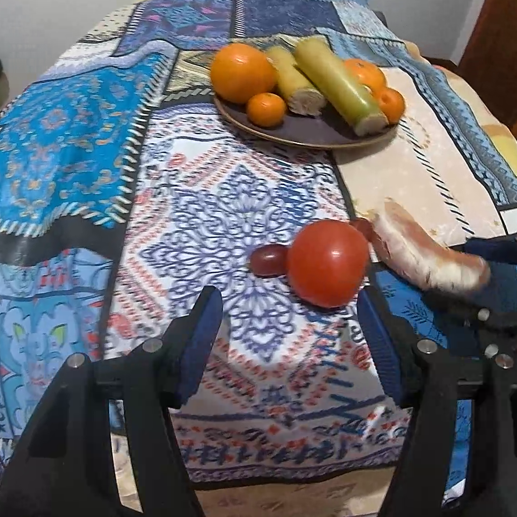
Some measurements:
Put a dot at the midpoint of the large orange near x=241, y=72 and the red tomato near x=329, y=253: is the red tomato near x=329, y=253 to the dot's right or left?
Right.

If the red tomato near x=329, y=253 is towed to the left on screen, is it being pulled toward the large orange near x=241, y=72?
Yes.

